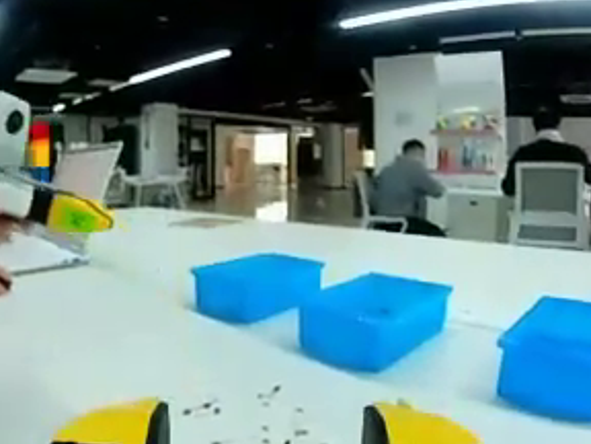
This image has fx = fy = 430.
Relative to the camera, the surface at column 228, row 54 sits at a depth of 475.9 centimetres.
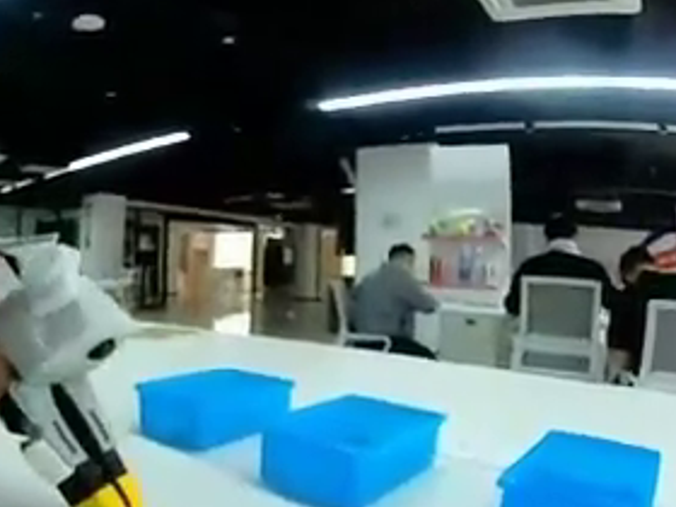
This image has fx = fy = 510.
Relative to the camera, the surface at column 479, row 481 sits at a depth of 46.1 centimetres.
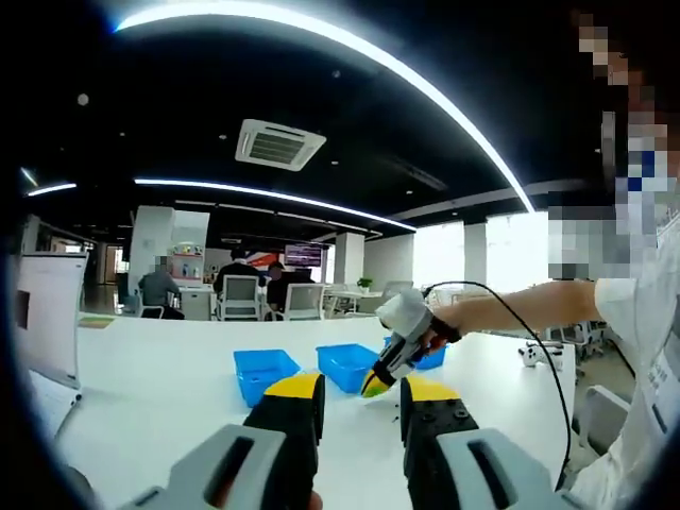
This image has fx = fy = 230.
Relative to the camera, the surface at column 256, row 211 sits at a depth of 479.1 centimetres.
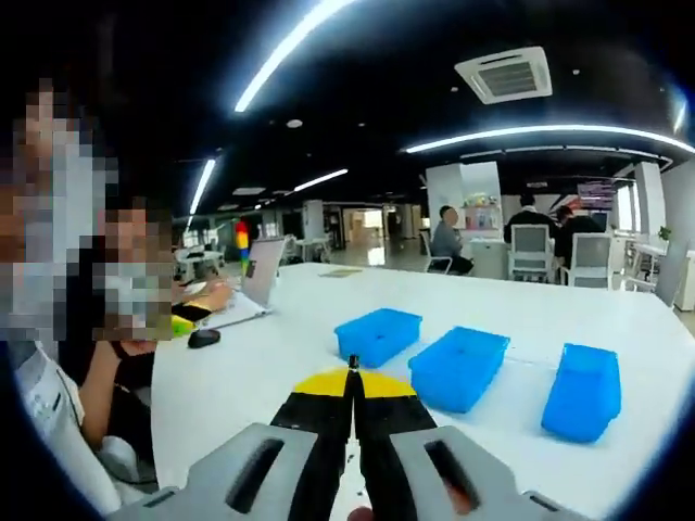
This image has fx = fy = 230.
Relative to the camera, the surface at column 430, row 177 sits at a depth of 463.2 centimetres.
